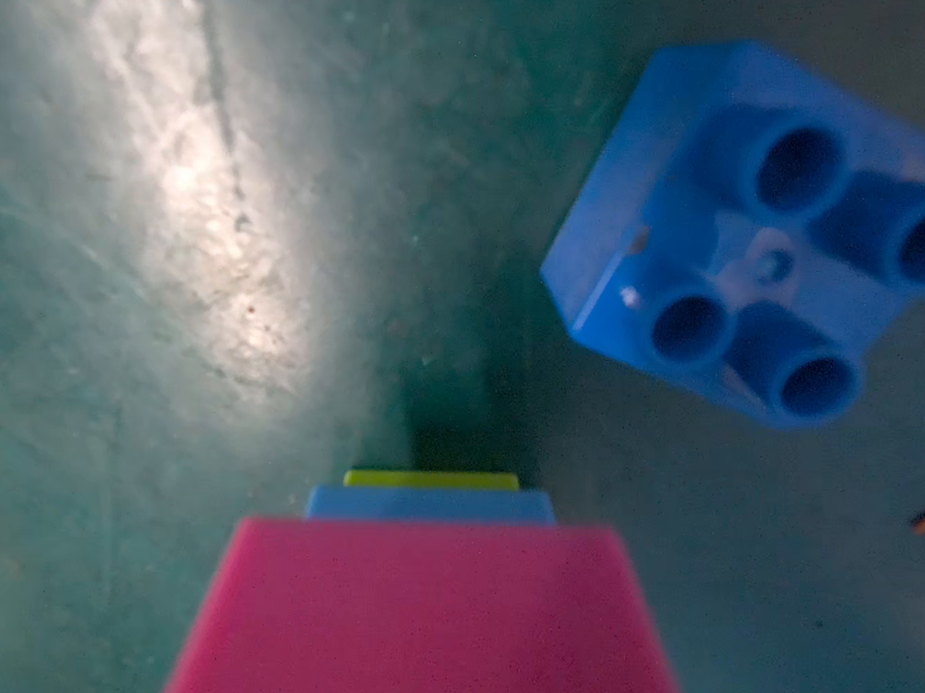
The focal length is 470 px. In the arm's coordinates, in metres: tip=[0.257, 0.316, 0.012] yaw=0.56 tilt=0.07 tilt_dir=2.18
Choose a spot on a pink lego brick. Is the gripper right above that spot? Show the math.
Pink lego brick: at (289, 657)
Spot straight below the gripper: (421, 573)
Offset right in the picture: about -0.013 m
Offset up in the picture: about 0.038 m, ignoring height (the point only appears below the landing spot because of the viewpoint)
Picture right, in the arm's axes = (cos(yaw), sin(yaw)) = (cos(0.56), sin(0.56)) = (0.847, 0.531)
Picture up, in the arm's axes = (-sin(yaw), cos(yaw)) = (-0.531, 0.847)
Move = offset right * picture right + offset up * picture up = -0.013 * (0.847, 0.531) + 0.038 * (-0.531, 0.847) = (-0.031, 0.025) m
Target = tip + move = (0.257, 0.316) + (-0.031, 0.025) = (0.226, 0.341) m
Length of the move = sqrt((-0.031)^2 + 0.025^2) = 0.040 m
Lined up (within 0.02 m)? 0.040 >= 0.02, so no
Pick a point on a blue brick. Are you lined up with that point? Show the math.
Blue brick: at (771, 214)
Spot straight below the gripper: (421, 573)
Offset right in the picture: about 0.032 m
Offset up in the picture: about 0.076 m
Picture right, in the arm's axes = (cos(yaw), sin(yaw)) = (cos(0.56), sin(0.56)) = (0.847, 0.531)
Picture up, in the arm's axes = (-sin(yaw), cos(yaw)) = (-0.531, 0.847)
Move = offset right * picture right + offset up * picture up = 0.032 * (0.847, 0.531) + 0.076 * (-0.531, 0.847) = (-0.013, 0.081) m
Target = tip + move = (0.257, 0.316) + (-0.013, 0.081) = (0.244, 0.397) m
Length of the move = sqrt((-0.013)^2 + 0.081^2) = 0.082 m
Lined up (within 0.02 m)? 0.082 >= 0.02, so no
